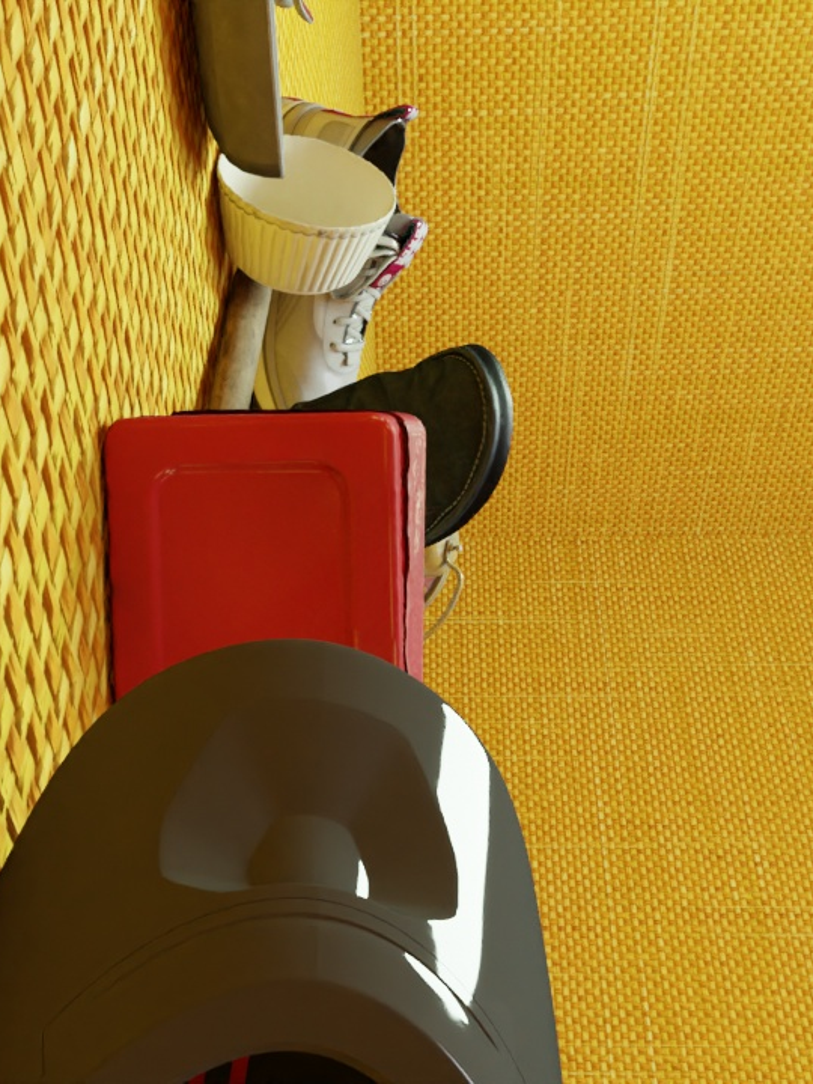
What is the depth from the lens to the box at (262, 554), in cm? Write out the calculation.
Opposite edges: (107, 558), (424, 558)
True span parallel to the image plane ≈ 13.8 cm
Span in the image = 424 − 107 = 317 px
Focal length ≈ 1380 px
Depth = focal length × true span ÷ span in the image = 1380 × 13.8 ÷ 317 = 60.1 cm
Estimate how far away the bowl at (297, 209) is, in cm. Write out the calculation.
Opposite edges: (219, 208), (395, 208)
True span parallel to the image plane ≈ 11.4 cm
Span in the image = 395 − 219 = 176 px
Depth = focal length × true span ÷ span in the image = 1380 × 11.4 ÷ 176 = 89.4 cm
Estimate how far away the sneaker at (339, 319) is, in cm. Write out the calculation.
Opposite edges: (318, 103), (286, 409)
True span parallel to the image plane ≈ 21.9 cm
Span in the image = √((318 − 286)² + (409 − 103)²) = 308 px
Depth = focal length × true span ÷ span in the image = 1380 × 21.9 ÷ 308 = 98.1 cm
